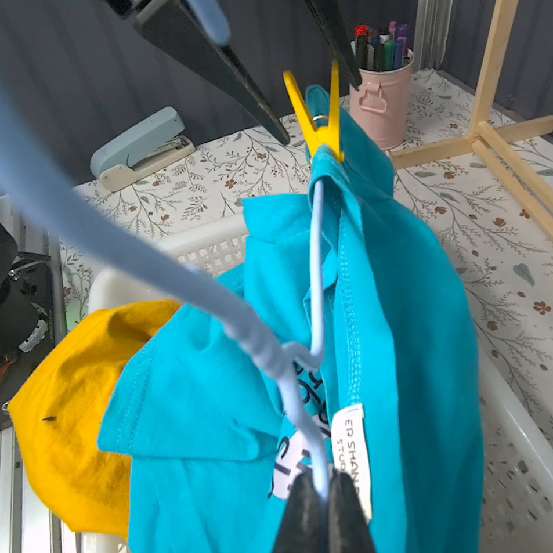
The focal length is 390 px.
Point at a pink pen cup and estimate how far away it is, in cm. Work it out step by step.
Pixel: (380, 103)
Opposite edges: (349, 101), (408, 107)
Size in pixels = sqrt((408 - 349)^2 + (107 - 101)^2) = 59 px
Physical size: about 8.5 cm
Distance = focal length * physical size / size in pixels = 390 * 8.5 / 59 = 56.2 cm
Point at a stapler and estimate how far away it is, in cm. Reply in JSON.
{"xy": [142, 148], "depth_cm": 58.1}
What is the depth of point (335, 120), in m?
0.199
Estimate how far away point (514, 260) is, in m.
0.458
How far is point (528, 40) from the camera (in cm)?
61.6
